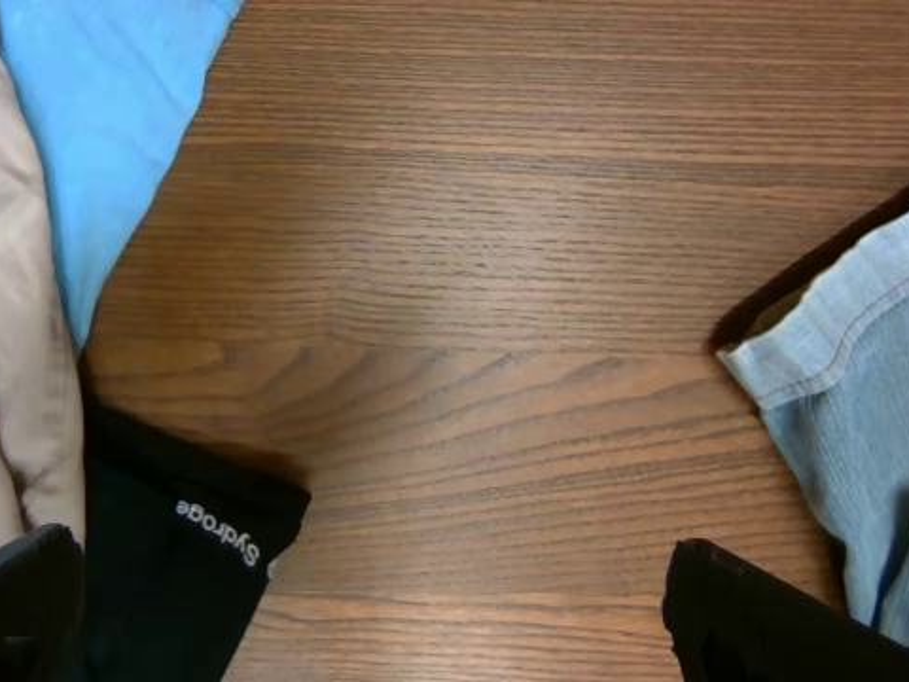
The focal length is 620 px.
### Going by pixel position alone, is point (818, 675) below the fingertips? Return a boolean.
True

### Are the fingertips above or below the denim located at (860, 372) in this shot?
Below

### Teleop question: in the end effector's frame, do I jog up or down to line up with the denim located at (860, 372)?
down

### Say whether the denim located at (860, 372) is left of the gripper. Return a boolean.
False

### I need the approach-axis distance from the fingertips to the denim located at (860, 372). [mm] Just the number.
187

